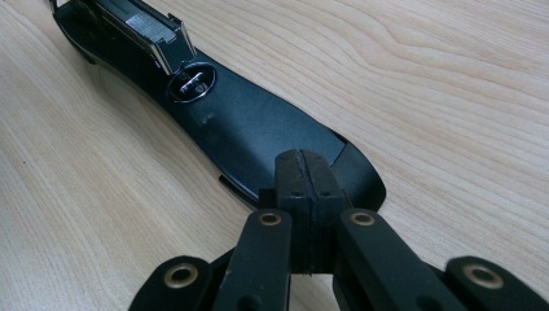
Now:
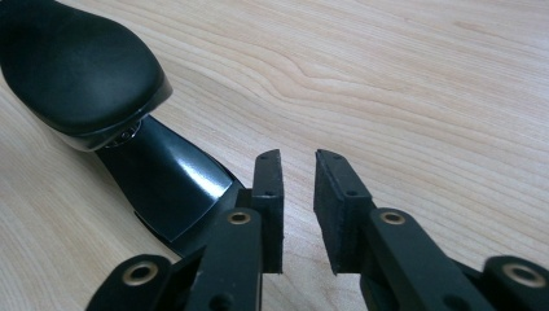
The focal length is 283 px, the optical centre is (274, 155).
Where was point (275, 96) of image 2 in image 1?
[359, 64]
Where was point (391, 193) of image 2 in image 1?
[518, 201]
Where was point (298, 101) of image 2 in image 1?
[389, 73]
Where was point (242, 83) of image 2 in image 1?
[318, 45]
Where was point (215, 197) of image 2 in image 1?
hidden
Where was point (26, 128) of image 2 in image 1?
[66, 78]
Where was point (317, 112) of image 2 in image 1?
[415, 88]
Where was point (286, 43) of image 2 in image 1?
[371, 0]
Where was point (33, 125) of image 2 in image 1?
[73, 75]
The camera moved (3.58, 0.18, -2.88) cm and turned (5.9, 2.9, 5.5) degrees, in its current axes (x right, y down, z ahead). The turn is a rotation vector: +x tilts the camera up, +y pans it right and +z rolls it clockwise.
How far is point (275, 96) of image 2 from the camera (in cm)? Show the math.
In image 1: (359, 64)
Lens distortion: small
Corrected for the turn = (359, 64) rotated by (-5.9, -2.9, -5.5) degrees = (334, 89)
Parallax in x = 334 - 275 = 59 px
Pixels from centre = 334 - 274 = 60 px
Depth = (focal length * move right - pixels from centre * move ahead) / parallax = (283 * 3.58 - 60 * (-2.88)) / 59 = (1013.14 - (-172.8)) / 59 = 1185.94 / 59 = 20.1 cm
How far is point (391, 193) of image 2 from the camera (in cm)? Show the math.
In image 1: (518, 201)
Lens distortion: small
Corrected for the turn = (518, 201) rotated by (-5.9, -2.9, -5.5) degrees = (503, 206)
Parallax in x = 503 - 391 = 112 px
Pixels from centre = 503 - 274 = 229 px
Depth = (focal length * move right - pixels from centre * move ahead) / parallax = (283 * 3.58 - 229 * (-2.88)) / 112 = (1013.14 - (-659.52)) / 112 = 1672.66 / 112 = 14.9 cm
